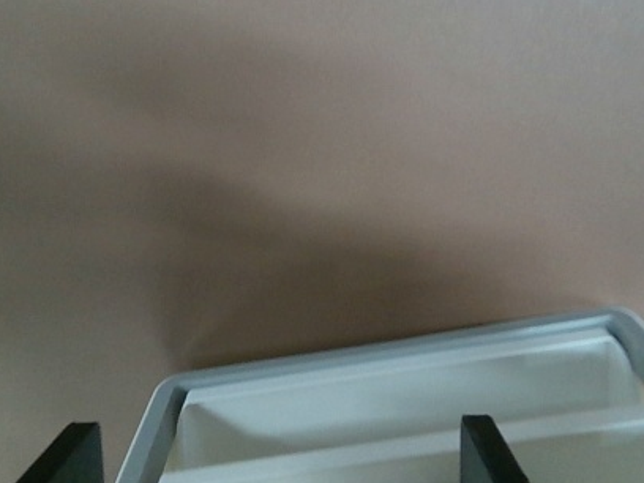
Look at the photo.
[request] i need the depth for the drawer fronts at x=414, y=423
(a) 36.2 centimetres
(b) 19.0 centimetres
[reply] (a)
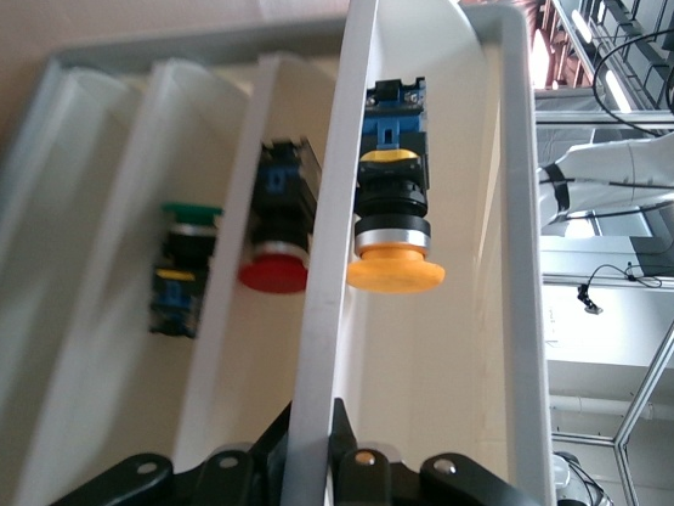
[request] i need the depth for pixel x=71, y=374
(a) 21.9 centimetres
(b) 11.1 centimetres
[reply] (a)
